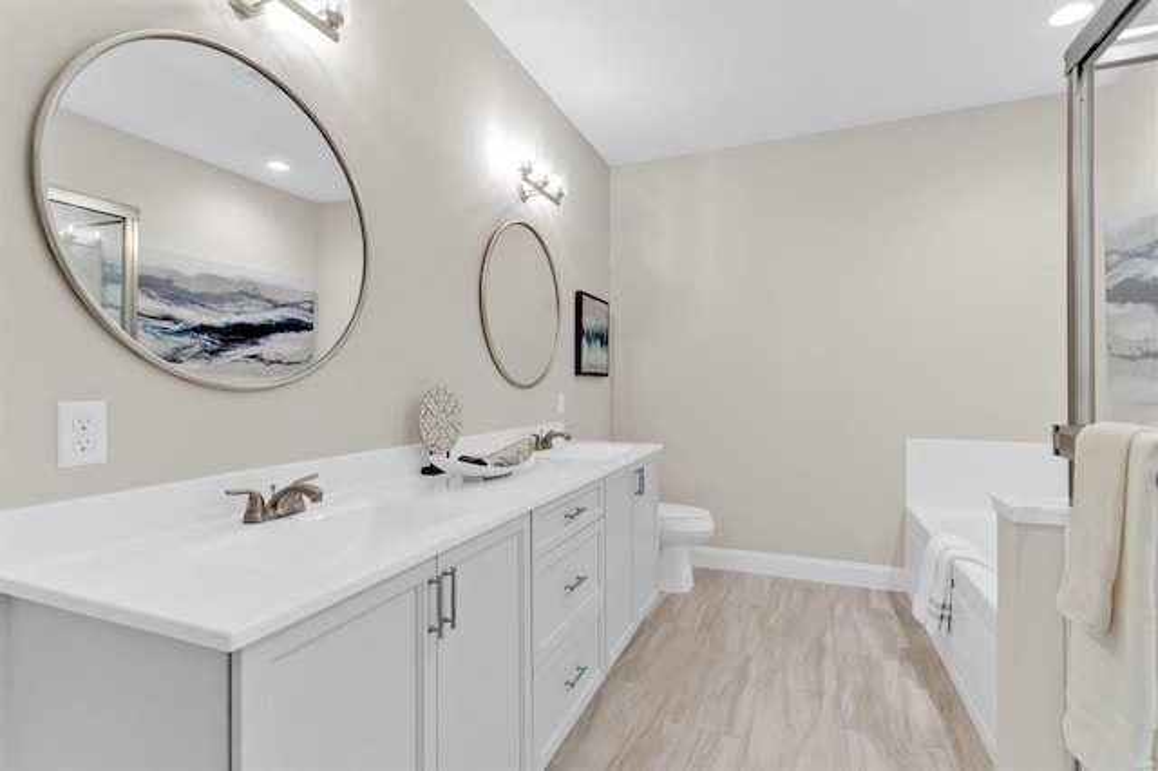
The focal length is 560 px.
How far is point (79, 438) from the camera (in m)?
1.034
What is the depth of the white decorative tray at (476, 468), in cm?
180.2
